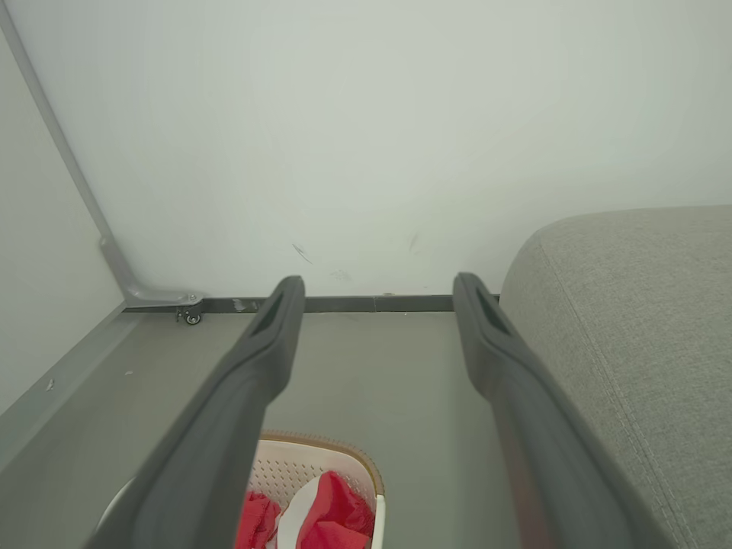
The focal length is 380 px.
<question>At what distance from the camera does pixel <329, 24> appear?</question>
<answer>63.2 cm</answer>
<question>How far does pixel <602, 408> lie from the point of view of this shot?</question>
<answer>28.9 cm</answer>
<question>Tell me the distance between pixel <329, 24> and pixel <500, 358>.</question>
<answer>71.3 cm</answer>
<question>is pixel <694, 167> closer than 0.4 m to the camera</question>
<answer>No</answer>
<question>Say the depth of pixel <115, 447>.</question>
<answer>69.5 cm</answer>
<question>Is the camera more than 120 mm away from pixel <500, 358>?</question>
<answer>No</answer>
